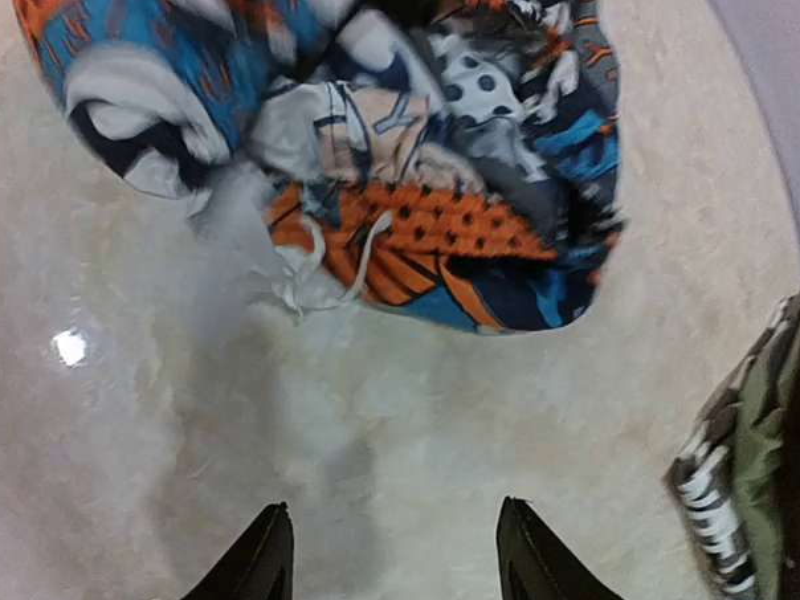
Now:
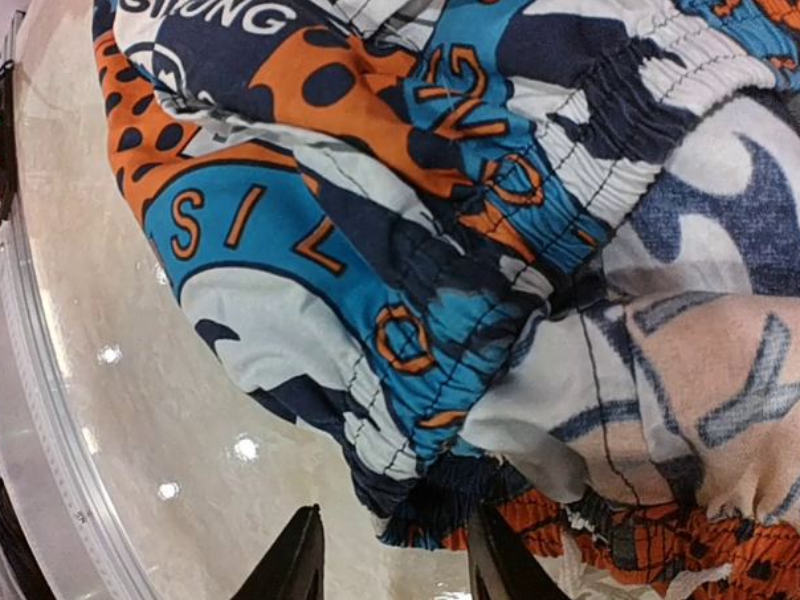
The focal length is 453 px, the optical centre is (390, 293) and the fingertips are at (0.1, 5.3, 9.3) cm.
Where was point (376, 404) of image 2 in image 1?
[202, 124]
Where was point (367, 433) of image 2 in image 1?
[201, 140]
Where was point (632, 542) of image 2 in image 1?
[338, 209]
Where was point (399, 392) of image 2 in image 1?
[217, 116]
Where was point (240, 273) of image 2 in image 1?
[118, 55]
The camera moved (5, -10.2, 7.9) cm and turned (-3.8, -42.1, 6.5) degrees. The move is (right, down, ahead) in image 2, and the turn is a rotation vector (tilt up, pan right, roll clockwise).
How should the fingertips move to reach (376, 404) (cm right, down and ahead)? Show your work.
Match in image 1: (202, 124)
Lens distortion: large, but it mostly cancels out here
Corrected for the turn = (202, 124) rotated by (3.8, 42.1, -6.5) degrees = (530, 97)
Disparity in y = 97 − 404 = -307 px
Pixels from centre = 97 − 293 = -196 px
Depth = (focal length × move down − pixels from centre × move ahead) / disparity = (453 × (-10.2) − (-196) × 7.9) / (-307) = (-4620.6 − (-1548.4)) / (-307) = -3072.2 / (-307) = 10.0 cm
Right of the camera = (x − centre x) × depth / focal length = (376 − 390) × 10.0 / 453 = -0.3 cm
Down from the camera = (y − centre y) × depth / focal length = (404 − 293) × 10.0 / 453 = 2.5 cm
From the fingertips = (right, down, depth) − fingertips = (-0.3, 2.5, 10.0) − (0.1, 5.3, 9.3) = (-0.4, -2.8, 0.7) cm
Between the fingers? no
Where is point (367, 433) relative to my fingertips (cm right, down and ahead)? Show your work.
Match in image 1: (201, 140)
Lens distortion: large, but it mostly cancels out here
Corrected for the turn = (201, 140) rotated by (3.8, 42.1, -6.5) degrees = (531, 113)
Disparity in y = 113 − 433 = -320 px
Pixels from centre = 113 − 293 = -180 px
Depth = (focal length × move down − pixels from centre × move ahead) / disparity = (453 × (-10.2) − (-180) × 7.9) / (-320) = (-4620.6 − (-1422)) / (-320) = -3198.6 / (-320) = 10.0 cm
Right of the camera = (x − centre x) × depth / focal length = (367 − 390) × 10.0 / 453 = -0.5 cm
Down from the camera = (y − centre y) × depth / focal length = (433 − 293) × 10.0 / 453 = 3.1 cm
From the fingertips = (right, down, depth) − fingertips = (-0.5, 3.1, 10.0) − (0.1, 5.3, 9.3) = (-0.6, -2.2, 0.7) cm
Between the fingers? maybe
